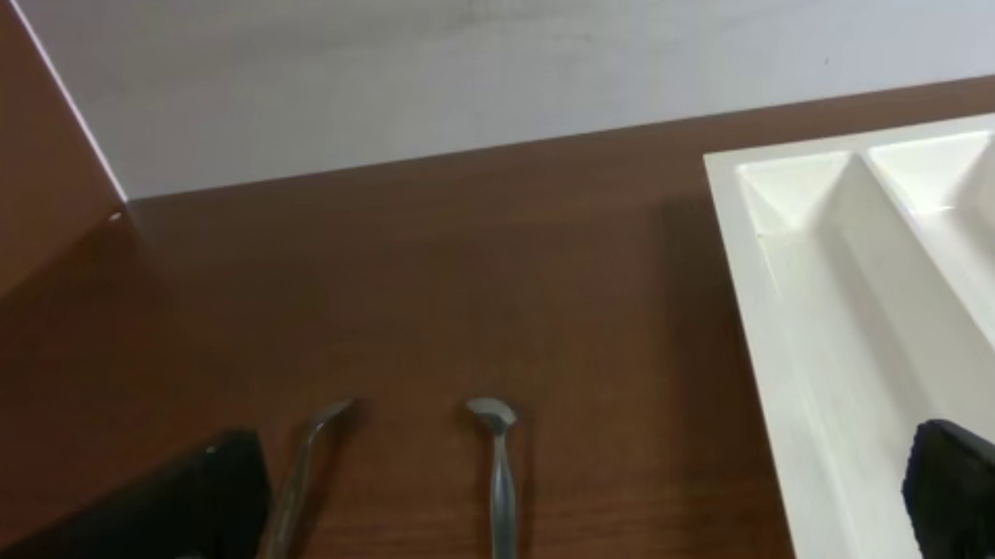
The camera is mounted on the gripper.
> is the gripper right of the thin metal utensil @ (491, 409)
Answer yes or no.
Yes
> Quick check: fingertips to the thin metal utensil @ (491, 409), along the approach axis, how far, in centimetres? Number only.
18.8
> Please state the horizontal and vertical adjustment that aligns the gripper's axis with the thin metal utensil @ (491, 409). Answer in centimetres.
5.0 to the left, then 15.8 down
